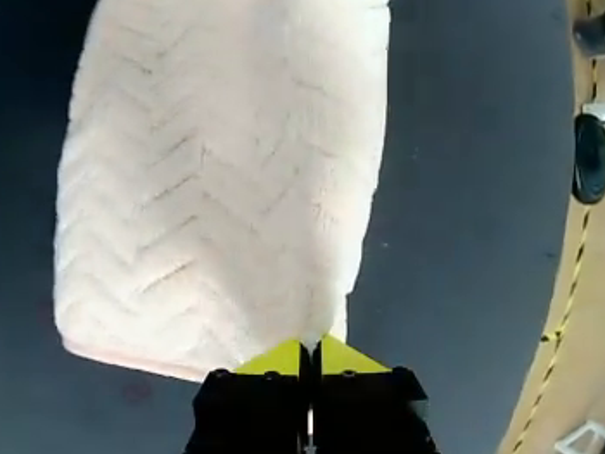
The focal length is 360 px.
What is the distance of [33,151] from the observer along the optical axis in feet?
0.597

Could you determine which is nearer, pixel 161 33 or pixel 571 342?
pixel 161 33

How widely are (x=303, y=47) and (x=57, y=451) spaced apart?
346 mm

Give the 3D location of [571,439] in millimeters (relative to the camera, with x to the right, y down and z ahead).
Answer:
(1901, 1563, 1739)

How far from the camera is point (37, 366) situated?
0.649ft

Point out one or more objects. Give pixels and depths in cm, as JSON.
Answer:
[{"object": "towel", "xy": [229, 113], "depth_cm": 16.9}]

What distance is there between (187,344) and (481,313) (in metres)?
0.251

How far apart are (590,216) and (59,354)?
6.727 feet

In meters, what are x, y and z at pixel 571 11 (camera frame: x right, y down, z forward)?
(1.342, -1.071, 1.205)

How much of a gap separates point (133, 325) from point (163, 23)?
0.528 feet

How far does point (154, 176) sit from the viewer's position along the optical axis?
17.0 centimetres

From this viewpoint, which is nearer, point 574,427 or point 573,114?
point 573,114

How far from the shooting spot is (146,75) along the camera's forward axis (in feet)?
0.546

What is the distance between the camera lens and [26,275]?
0.190 meters

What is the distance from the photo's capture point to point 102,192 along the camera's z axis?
0.169 metres

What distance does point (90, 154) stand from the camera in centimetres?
16.8

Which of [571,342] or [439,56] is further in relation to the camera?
[571,342]

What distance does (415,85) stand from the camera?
24.5 cm
